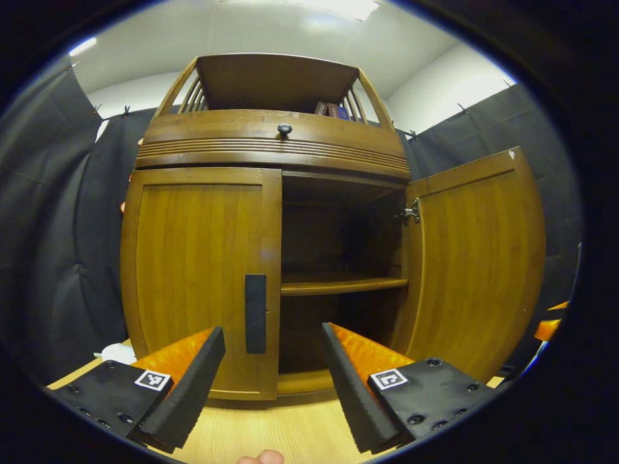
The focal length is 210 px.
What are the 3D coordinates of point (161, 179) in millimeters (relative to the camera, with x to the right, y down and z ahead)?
(-241, -103, 268)

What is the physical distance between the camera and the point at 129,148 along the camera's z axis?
640 millimetres

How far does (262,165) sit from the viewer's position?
0.33 metres

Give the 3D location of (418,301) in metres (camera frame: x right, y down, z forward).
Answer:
(0.210, 0.143, 0.330)

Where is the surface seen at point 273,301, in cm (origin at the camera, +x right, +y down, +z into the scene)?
(-5.4, 12.4, 30.4)

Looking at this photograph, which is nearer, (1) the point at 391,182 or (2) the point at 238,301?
(2) the point at 238,301

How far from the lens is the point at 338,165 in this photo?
14.09 inches

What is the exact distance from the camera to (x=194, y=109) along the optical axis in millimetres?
522

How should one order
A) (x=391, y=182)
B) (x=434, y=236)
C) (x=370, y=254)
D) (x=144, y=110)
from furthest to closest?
(x=144, y=110), (x=370, y=254), (x=391, y=182), (x=434, y=236)

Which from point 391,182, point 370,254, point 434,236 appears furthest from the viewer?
point 370,254

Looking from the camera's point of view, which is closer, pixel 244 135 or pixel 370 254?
pixel 244 135

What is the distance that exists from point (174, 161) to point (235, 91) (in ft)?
1.96

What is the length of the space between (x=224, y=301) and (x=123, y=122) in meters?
1.22

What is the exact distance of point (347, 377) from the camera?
0.08 meters

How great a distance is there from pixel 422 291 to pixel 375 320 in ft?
0.59

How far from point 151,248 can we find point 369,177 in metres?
0.41

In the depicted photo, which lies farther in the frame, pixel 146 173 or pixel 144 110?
pixel 144 110

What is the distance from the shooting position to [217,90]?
22.74 inches

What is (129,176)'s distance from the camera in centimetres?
65.3

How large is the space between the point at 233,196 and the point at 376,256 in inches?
14.04

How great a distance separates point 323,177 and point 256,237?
0.549ft

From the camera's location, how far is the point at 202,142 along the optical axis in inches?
11.74

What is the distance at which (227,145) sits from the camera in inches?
12.25
